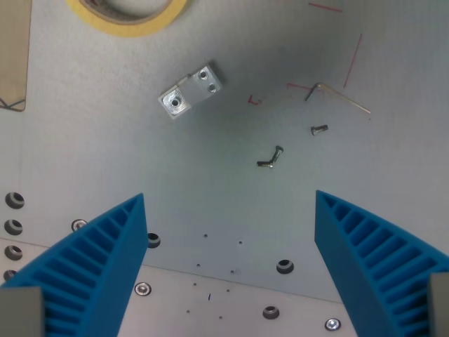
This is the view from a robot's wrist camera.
Q1. Which of the tiny bent screw at (x=278, y=152) or the yellow tape roll leaves more empty space between itself and the bottom of the image?
A1. The yellow tape roll

Q2. Suppose the image were accidentally flipped horizontally. Would the yellow tape roll then show up to the right or left of the short bolt at (x=319, y=129)?
A2. Right

Q3. If objects were handed over in order from the top of the image to the bottom, which of the yellow tape roll or the tiny bent screw at (x=278, y=152) would be handed over first?
A3. The yellow tape roll

Q4. Rotate this picture by 180°. Which side is the yellow tape roll on relative to the thin hex key at (x=341, y=95), right or left?
A4. Right

